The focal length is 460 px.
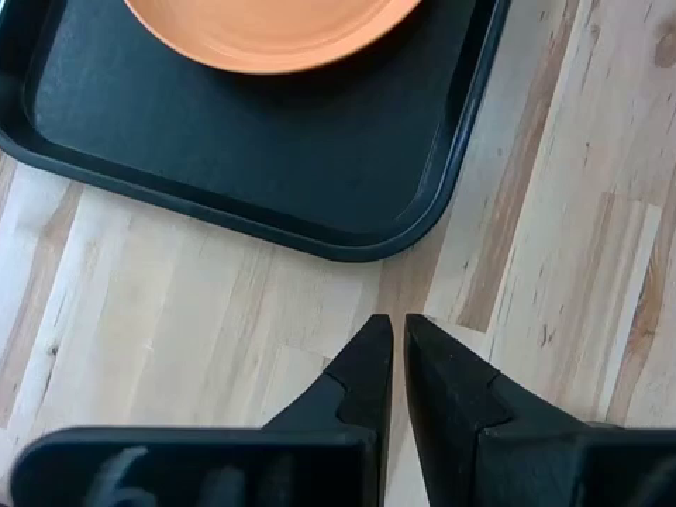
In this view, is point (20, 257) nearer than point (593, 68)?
No

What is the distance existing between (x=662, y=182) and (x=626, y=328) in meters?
0.101

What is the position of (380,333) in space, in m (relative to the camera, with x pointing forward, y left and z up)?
(0.094, -0.009, -0.017)

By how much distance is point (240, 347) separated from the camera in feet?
1.060

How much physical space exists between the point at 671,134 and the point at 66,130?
434mm

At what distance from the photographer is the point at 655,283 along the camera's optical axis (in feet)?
0.942

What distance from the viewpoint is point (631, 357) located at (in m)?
0.286

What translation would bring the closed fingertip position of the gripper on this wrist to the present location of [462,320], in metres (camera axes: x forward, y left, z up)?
(0.194, -0.069, -0.025)

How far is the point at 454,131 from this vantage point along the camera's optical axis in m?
0.302

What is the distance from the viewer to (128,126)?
0.348 m

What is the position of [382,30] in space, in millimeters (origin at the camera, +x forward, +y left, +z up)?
(291, -29, 143)

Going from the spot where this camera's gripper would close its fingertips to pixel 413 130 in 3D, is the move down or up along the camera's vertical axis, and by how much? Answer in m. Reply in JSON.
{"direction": "up", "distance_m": 0.106}

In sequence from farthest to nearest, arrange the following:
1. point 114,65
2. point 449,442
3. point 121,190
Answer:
point 114,65
point 121,190
point 449,442

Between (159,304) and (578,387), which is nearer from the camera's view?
(578,387)

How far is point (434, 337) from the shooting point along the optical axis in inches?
3.54

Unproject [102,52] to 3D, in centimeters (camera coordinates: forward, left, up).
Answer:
(35.6, 18.0, 15.3)

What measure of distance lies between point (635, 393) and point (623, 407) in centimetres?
1.2

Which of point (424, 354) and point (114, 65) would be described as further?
point (114, 65)

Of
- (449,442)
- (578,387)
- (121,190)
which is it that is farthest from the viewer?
(121,190)

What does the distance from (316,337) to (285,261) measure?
0.057 m

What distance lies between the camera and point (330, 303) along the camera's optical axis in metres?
0.317

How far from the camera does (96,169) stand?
0.334 meters

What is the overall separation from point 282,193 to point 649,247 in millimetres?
251

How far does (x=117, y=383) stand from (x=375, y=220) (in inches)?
8.63

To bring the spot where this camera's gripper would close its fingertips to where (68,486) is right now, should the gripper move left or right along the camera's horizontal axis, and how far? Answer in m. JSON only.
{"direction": "left", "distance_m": 0.037}

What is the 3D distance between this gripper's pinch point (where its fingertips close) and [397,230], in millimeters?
197

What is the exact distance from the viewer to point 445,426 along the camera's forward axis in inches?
2.90
